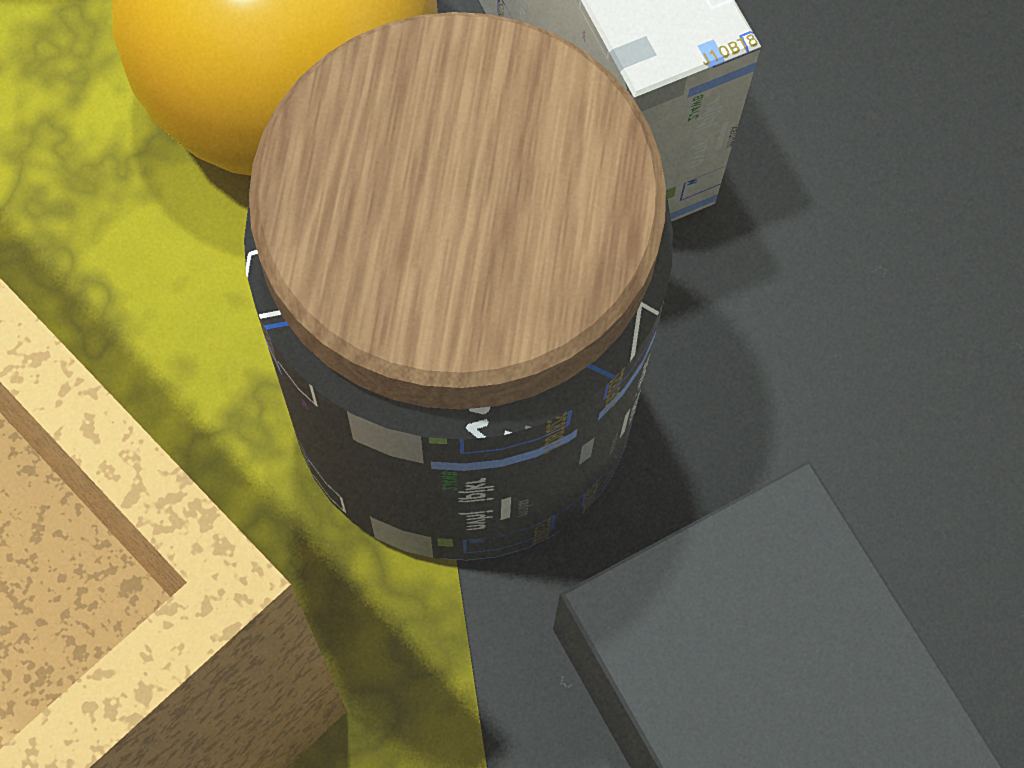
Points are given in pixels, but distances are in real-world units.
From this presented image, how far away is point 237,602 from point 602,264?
0.084 m

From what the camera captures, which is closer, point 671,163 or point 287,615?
point 287,615

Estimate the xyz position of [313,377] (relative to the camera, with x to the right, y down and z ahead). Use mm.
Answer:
(-35, -1, 304)

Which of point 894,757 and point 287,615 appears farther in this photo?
point 894,757

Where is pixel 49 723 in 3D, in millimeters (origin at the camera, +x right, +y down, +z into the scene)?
(-70, 51, 256)

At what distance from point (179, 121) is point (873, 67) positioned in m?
0.178

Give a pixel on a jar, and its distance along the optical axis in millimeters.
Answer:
(459,277), 290 millimeters

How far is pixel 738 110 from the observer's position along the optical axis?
377 mm

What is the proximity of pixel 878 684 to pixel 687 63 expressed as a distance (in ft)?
0.434

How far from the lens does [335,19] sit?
0.365 meters

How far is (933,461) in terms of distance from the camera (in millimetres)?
400

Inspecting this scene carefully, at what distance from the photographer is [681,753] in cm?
33.9

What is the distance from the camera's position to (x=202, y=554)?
0.871 ft

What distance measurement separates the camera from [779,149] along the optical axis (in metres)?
0.428

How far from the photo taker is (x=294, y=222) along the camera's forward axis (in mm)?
293

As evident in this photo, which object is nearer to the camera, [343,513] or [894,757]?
[894,757]

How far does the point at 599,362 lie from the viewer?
0.996 ft

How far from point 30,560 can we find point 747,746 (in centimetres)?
16.5
